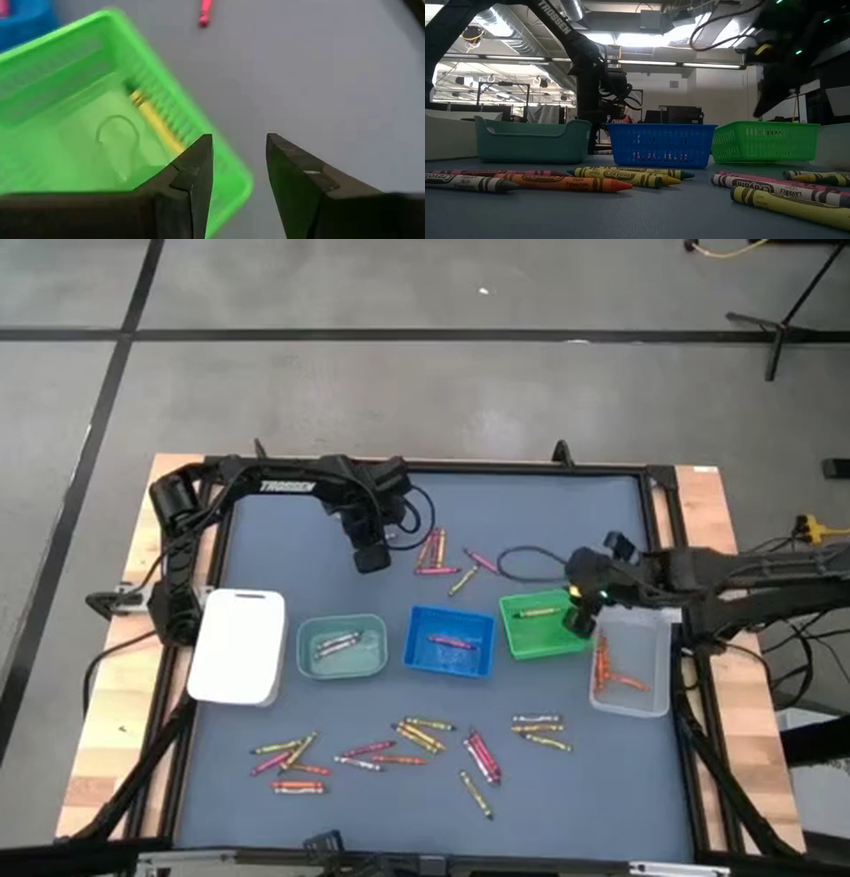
What lateral offset do the fingertips have to make up to be aligned with the green tray near (75, 124) (millimetres)? Tell me briefly. For the green tray near (75, 124): 124 mm to the left.
Along the approach axis, how far is the green tray near (75, 124) ahead of the jaws (millimetres)? Tell me briefly. Something like 73 mm.
